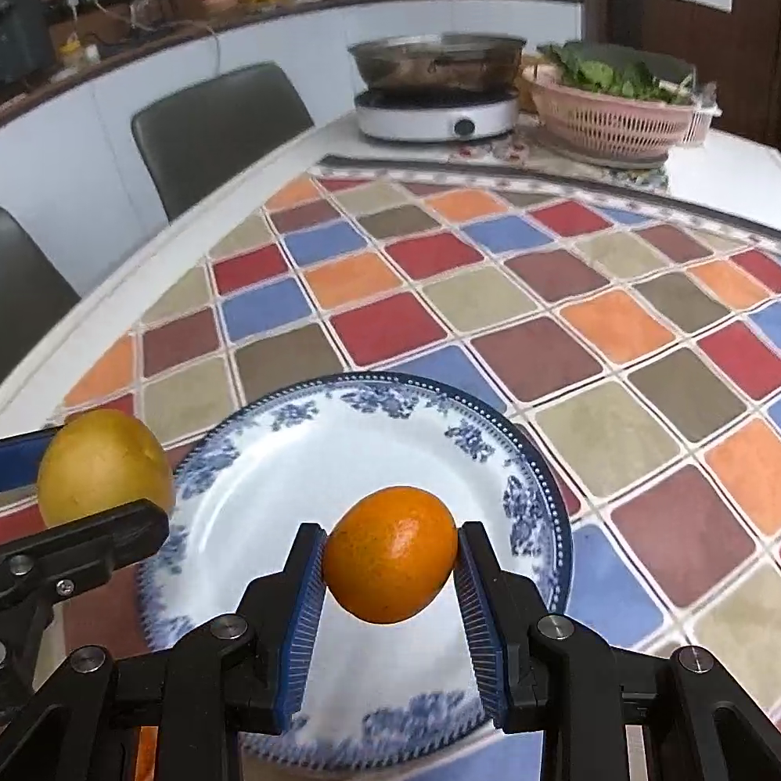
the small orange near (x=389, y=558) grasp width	3.4 centimeters
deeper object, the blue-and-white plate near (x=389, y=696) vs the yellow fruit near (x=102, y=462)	the blue-and-white plate
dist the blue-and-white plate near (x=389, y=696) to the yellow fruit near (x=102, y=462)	14.6 centimeters
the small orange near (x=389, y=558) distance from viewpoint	10.2 centimeters
